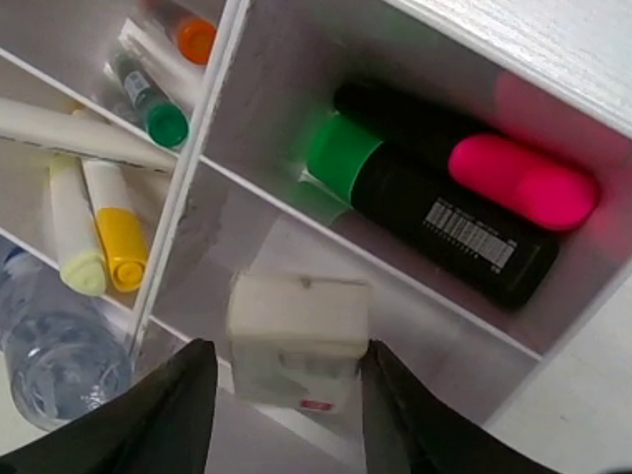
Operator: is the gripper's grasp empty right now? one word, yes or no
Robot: No
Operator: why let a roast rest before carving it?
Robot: Resting lets the juices settle back into the meat so less runs out when you cut it.
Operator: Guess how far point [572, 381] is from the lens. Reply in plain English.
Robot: Estimated at 25.3 centimetres.
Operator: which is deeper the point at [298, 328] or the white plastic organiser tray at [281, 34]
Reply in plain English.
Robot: The white plastic organiser tray is the farther one.
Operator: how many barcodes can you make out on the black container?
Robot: Just one
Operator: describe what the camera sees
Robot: A black gripper has a pale block-shaped item between its fingers over a white divided organiser holding markers, with a black bottle with a green cap in one compartment and a clear bottle off to the left.
